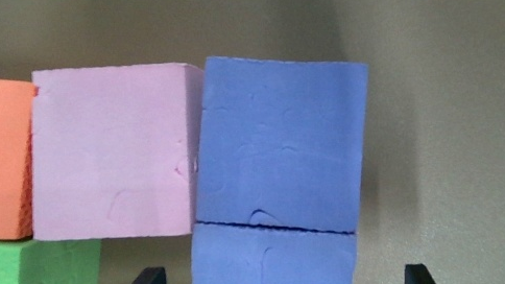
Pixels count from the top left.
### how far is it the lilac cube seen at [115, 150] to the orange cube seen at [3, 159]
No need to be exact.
4 centimeters.

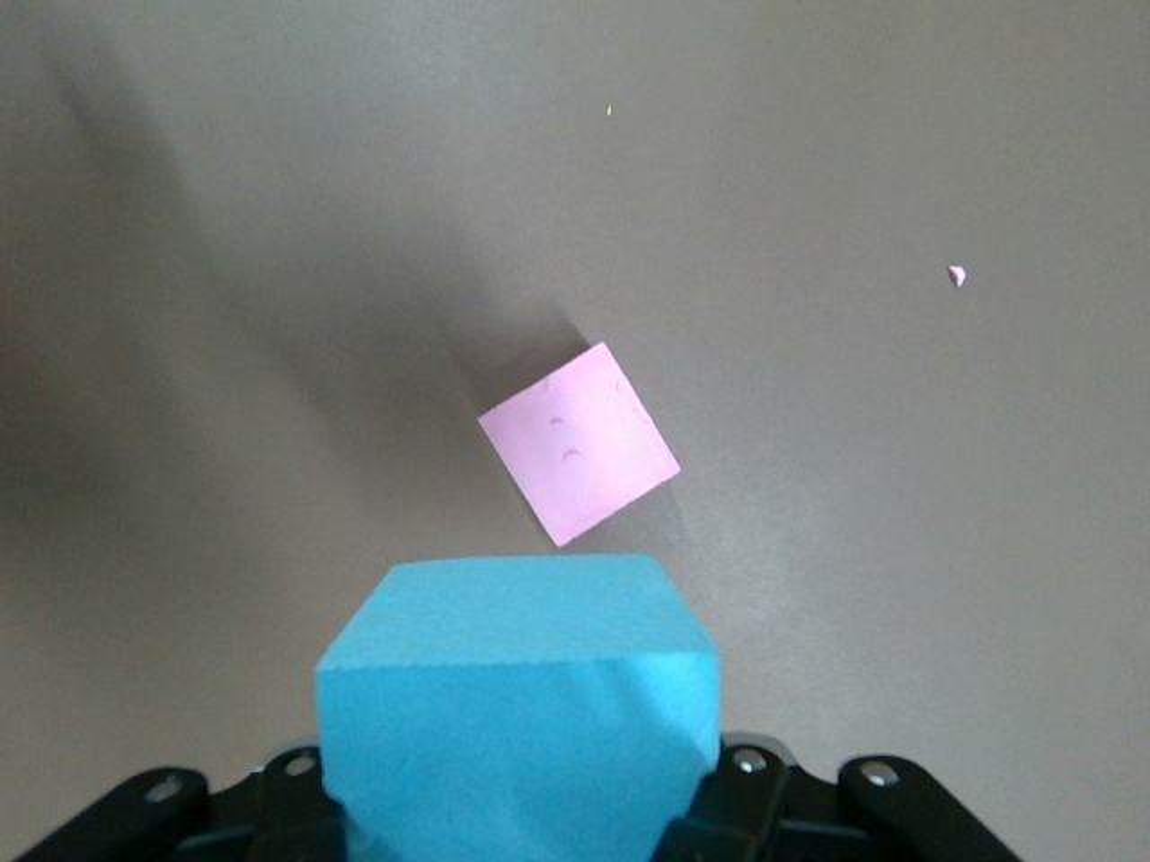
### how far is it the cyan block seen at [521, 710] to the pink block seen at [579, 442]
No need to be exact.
19 centimeters.

